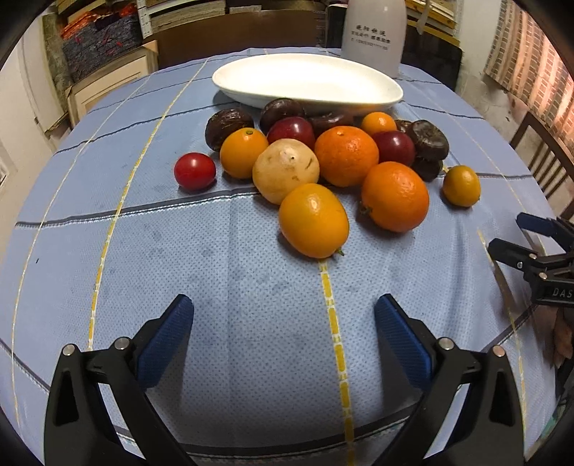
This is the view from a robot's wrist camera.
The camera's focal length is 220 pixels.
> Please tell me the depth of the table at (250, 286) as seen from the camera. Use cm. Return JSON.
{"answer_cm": 11.9}
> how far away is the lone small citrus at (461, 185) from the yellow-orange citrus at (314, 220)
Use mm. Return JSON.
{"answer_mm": 138}
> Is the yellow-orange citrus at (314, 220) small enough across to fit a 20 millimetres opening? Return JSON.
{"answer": false}
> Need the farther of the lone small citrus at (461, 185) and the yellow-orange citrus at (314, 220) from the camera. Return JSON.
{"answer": "lone small citrus"}
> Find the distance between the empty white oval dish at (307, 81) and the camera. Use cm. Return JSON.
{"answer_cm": 28.1}
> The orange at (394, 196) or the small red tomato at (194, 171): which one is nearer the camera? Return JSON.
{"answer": "orange"}
